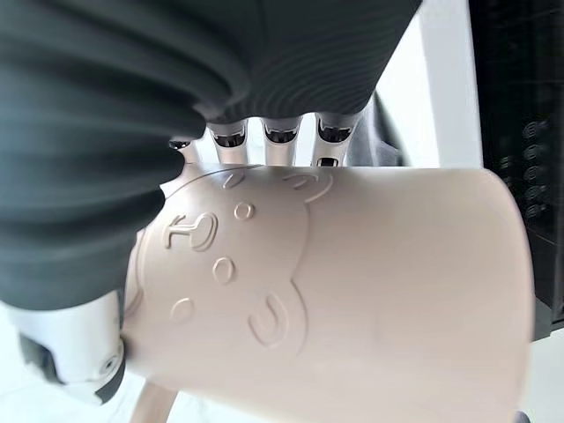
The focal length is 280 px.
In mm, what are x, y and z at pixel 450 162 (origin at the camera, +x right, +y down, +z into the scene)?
(185, -64, 285)

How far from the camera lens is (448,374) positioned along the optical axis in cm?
6.5

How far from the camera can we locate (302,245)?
80mm

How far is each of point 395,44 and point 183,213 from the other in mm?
80

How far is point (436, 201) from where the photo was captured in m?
0.079

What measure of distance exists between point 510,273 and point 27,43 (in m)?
0.104

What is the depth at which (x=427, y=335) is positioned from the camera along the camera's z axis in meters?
0.067

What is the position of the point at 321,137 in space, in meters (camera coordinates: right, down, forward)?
(0.023, -0.039, 0.123)

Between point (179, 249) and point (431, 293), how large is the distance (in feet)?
0.239

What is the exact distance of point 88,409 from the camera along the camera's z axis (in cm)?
45.0

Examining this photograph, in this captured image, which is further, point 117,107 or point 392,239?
point 392,239

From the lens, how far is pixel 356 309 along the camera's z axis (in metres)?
0.071

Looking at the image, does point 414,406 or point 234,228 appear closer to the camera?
point 414,406

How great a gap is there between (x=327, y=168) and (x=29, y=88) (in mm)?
79

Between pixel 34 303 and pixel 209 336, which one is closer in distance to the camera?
pixel 34 303

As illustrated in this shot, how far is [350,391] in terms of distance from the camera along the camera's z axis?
71 millimetres

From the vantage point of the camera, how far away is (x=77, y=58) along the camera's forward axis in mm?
43

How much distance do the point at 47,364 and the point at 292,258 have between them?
0.068 metres

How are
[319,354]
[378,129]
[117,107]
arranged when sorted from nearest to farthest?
1. [117,107]
2. [319,354]
3. [378,129]

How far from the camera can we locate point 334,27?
6.1cm

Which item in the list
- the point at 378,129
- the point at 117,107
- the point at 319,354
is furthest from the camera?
the point at 378,129

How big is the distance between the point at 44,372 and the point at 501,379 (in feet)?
0.363

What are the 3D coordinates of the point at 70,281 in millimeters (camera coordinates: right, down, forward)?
(-43, 12, 61)
